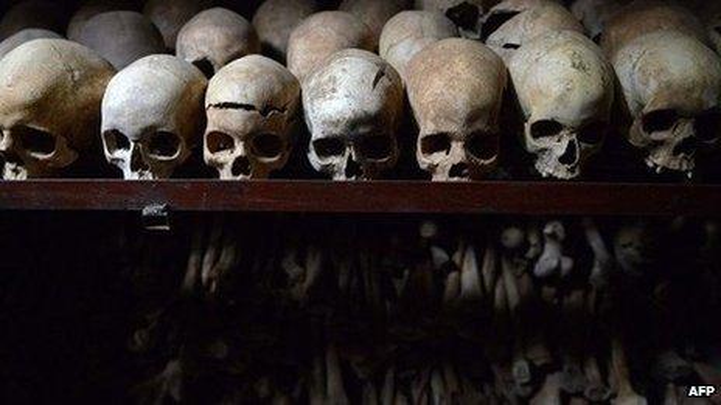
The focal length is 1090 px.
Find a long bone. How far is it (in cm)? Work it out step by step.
Position in the image: (553, 252)
Edge pixels: (550, 275), (557, 221)
Size in pixels = √((557 - 550)² + (275 - 221)²) = 54 px
Real size ≈ 7.6 cm
Distance = focal length · real size / size in pixels = 1090 · 7.6 / 54 = 153.4 cm
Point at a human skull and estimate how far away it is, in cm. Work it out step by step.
Position in the image: (563, 100)
Edge pixels: (560, 31), (566, 179)
Size in pixels = √((566 - 560)² + (179 - 31)²) = 148 px
Real size ≈ 17.9 cm
Distance = focal length · real size / size in pixels = 1090 · 17.9 / 148 = 131.8 cm
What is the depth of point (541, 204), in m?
1.253
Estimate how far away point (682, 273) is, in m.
1.580
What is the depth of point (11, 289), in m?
1.688
